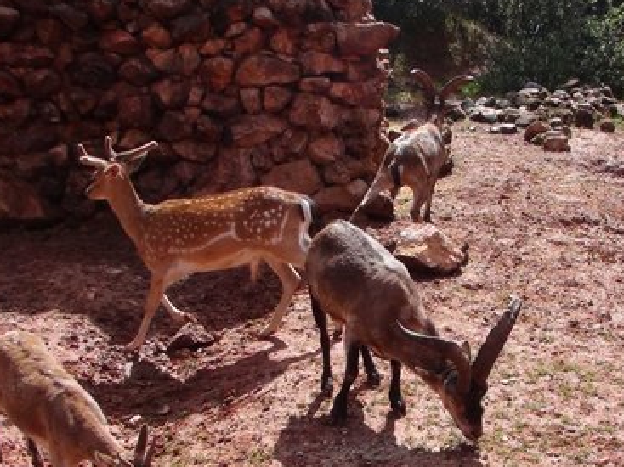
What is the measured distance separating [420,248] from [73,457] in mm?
4406

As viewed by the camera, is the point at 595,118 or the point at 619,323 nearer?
the point at 619,323

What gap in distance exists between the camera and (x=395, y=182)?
1034cm

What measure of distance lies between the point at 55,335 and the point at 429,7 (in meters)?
15.4

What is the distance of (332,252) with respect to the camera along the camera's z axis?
6.80 m

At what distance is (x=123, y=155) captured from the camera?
8.88 m

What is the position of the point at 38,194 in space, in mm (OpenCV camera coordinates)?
(-2805, -397, 10042)

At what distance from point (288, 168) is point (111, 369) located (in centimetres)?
327

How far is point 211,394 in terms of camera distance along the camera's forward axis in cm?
749

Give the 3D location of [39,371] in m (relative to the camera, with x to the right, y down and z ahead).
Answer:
(-1.72, 0.88, 6.16)

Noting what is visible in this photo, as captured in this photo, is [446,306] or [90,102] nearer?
[446,306]

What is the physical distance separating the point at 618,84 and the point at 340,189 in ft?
33.3

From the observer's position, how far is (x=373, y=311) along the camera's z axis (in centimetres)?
632

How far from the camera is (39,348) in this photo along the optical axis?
647 cm

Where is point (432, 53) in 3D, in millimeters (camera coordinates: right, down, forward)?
(2708, -4029, 21590)

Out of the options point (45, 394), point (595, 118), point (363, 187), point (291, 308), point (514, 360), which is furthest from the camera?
point (595, 118)

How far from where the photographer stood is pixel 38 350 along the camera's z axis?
21.1 feet

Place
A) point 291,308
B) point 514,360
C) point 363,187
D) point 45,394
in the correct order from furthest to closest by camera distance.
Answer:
point 363,187, point 291,308, point 514,360, point 45,394

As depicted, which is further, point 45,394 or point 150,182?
point 150,182

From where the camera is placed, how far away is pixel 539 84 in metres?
19.2

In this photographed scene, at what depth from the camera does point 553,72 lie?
19219 mm

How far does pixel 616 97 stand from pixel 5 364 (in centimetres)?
1476

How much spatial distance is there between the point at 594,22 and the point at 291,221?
13.2 metres
